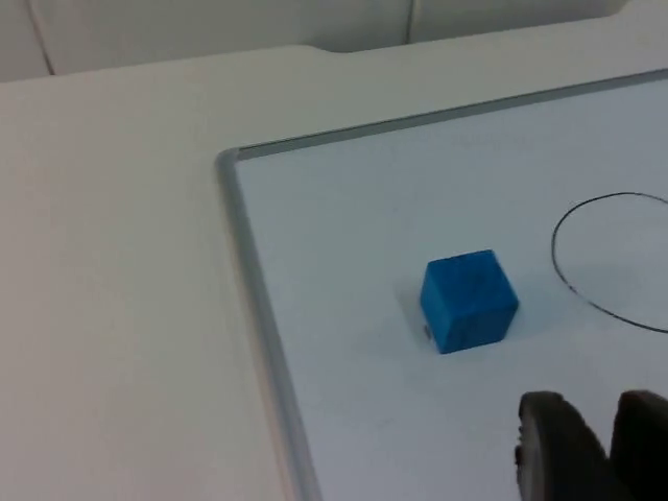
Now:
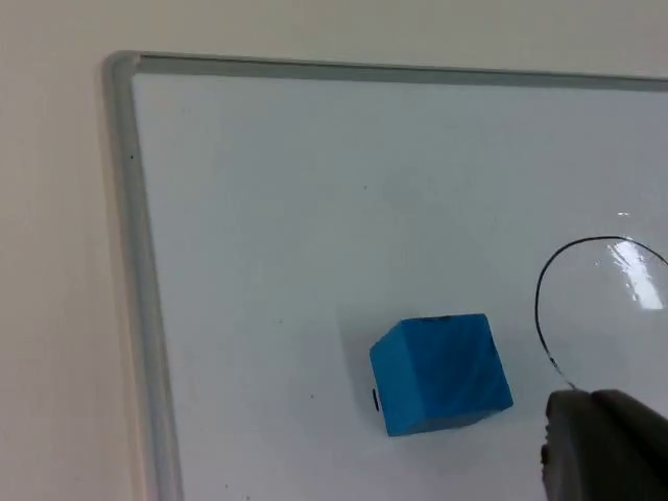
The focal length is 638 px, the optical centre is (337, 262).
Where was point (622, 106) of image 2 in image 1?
[617, 99]
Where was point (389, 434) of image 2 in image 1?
[440, 353]
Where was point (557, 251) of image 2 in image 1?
[569, 210]
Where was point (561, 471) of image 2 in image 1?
on the gripper
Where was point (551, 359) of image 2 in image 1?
[570, 287]
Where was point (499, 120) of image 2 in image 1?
[508, 132]
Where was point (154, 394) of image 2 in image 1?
[274, 347]
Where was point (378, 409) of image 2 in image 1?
[430, 338]
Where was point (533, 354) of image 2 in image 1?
[557, 286]
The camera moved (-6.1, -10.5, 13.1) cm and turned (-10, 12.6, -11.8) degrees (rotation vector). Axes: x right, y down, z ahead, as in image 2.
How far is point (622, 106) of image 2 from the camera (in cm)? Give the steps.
Same point in image 1: (617, 99)
Lens distortion: small
Corrected for the turn = (617, 99) rotated by (10, -12.6, 11.8) degrees = (510, 38)
Disparity in x = 510 − 622 = -112 px
Pixels from centre = 510 − 337 = 173 px
Depth = (focal length × move right − pixels from centre × move ahead) ÷ disparity = (638 × (-6.1) − 173 × 13.1) ÷ (-112) = (-3891.8 − 2266.3) ÷ (-112) = -6158.1 ÷ (-112) = 55.0 cm
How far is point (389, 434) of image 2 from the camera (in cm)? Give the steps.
Same point in image 1: (440, 353)
Lens distortion: small
Corrected for the turn = (440, 353) rotated by (10, -12.6, 11.8) degrees = (290, 245)
Disparity in y = 245 − 434 = -189 px
Pixels from centre = 245 − 262 = -17 px
Depth = (focal length × move down − pixels from centre × move ahead) ÷ disparity = (638 × (-10.5) − (-17) × 13.1) ÷ (-189) = (-6699 − (-222.7)) ÷ (-189) = -6476.3 ÷ (-189) = 34.3 cm
